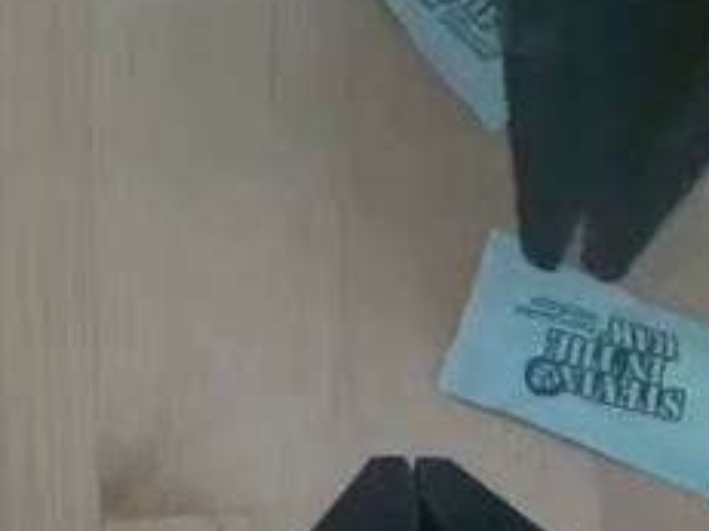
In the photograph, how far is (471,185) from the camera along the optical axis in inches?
8.10

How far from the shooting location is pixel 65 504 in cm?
16.6

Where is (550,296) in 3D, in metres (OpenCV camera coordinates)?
(0.039, 0.007, 0.202)

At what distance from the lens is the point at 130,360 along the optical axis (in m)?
0.18

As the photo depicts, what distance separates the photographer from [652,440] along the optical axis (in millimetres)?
196

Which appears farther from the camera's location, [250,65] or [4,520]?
[250,65]

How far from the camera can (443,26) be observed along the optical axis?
217mm

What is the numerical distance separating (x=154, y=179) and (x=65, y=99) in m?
0.02

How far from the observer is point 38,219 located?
18.2cm

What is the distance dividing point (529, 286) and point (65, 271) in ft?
0.30

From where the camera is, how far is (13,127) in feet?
0.61

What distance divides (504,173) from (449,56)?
2.8 centimetres

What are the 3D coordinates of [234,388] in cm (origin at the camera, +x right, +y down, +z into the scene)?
(-2.2, 2.3, 18.0)

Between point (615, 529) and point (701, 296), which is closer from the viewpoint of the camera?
point (615, 529)

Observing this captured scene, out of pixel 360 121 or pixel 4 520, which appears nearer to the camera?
pixel 4 520

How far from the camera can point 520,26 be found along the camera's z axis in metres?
0.17

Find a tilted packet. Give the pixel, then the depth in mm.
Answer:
(600, 360), 199 mm

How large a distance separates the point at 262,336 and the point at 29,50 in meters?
0.07
